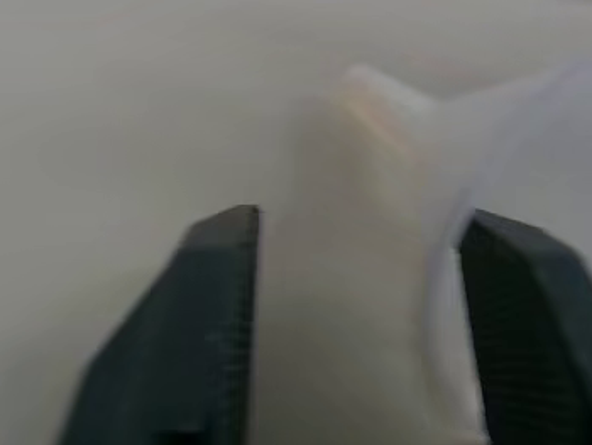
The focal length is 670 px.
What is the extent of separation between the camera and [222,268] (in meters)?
0.076

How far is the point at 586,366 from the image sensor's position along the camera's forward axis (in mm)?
64

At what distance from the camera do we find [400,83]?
0.469 ft

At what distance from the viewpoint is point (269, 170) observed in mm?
124

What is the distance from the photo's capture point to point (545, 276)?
7.3cm

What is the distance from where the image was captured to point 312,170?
12.6 centimetres

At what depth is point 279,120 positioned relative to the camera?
5.23 inches
